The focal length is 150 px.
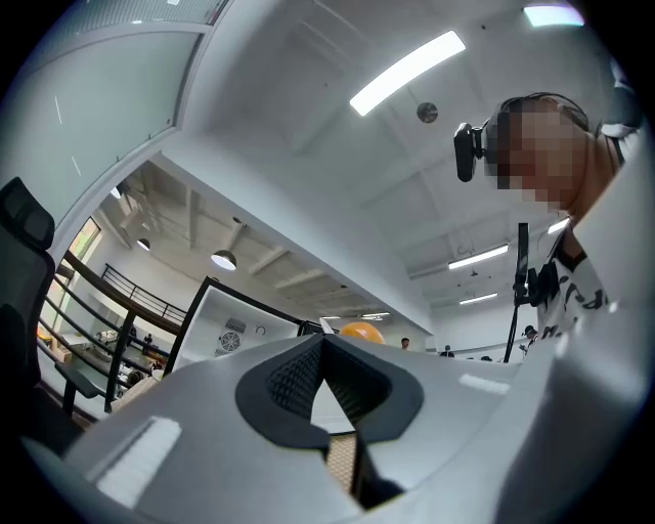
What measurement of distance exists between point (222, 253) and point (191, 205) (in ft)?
6.42

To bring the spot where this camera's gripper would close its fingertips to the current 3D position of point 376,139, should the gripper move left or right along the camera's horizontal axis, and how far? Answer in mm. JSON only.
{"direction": "right", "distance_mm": 744}

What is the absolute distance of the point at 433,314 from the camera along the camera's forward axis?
518.5 cm

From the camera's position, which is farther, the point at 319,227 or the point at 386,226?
the point at 386,226

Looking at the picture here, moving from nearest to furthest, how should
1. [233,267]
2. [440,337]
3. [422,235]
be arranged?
1. [233,267]
2. [422,235]
3. [440,337]

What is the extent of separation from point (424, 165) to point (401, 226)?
136.9 cm

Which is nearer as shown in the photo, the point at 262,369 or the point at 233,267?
the point at 262,369

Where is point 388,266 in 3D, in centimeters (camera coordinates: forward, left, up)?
(334.9, -139.3, -14.8)

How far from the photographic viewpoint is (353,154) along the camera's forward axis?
2.20 m

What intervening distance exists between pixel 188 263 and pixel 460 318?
9.56 meters

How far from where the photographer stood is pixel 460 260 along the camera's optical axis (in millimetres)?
2449

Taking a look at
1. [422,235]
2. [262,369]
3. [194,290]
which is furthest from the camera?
[194,290]

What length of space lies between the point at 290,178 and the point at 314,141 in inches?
32.03

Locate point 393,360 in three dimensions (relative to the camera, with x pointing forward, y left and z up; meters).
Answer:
(0.068, -0.034, -0.052)

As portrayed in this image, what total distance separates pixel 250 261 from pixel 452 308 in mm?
7721

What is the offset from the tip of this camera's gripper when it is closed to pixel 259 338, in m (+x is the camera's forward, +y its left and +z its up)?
(0.558, 0.334, -0.326)

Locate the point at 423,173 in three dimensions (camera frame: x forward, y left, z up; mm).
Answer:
(2165, -1630, 1468)

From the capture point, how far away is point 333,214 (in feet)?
8.08

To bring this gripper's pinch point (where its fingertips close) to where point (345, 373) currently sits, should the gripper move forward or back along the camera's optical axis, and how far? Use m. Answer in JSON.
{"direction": "back", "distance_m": 0.029}

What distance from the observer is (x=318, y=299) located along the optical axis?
20.026ft

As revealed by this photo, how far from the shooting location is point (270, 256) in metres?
4.69

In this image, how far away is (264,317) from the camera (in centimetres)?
57.4

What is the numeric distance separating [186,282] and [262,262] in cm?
259.8

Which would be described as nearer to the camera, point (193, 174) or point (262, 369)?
point (262, 369)

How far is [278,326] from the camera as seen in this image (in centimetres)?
65.8

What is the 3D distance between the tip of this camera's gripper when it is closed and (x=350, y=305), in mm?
6321

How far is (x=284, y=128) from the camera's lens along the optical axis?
1.92m
